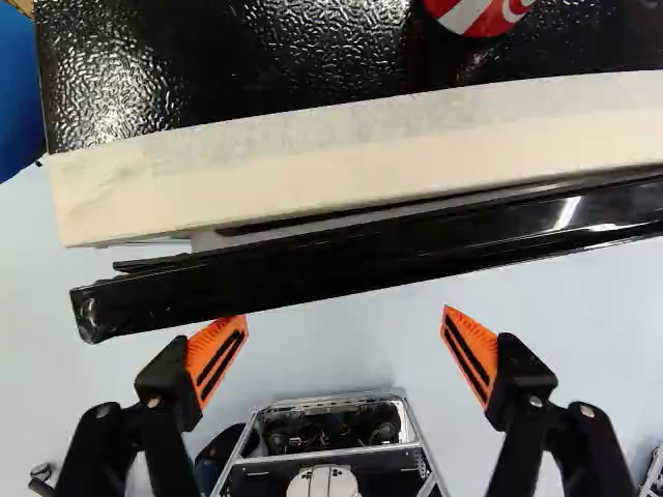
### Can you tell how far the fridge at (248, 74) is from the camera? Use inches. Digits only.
4.9

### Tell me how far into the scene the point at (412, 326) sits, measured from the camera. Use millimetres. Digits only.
945

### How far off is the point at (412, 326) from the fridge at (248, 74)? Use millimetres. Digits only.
947

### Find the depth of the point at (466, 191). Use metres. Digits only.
0.130

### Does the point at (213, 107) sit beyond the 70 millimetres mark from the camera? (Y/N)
Y

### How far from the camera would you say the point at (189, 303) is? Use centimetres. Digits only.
13.8

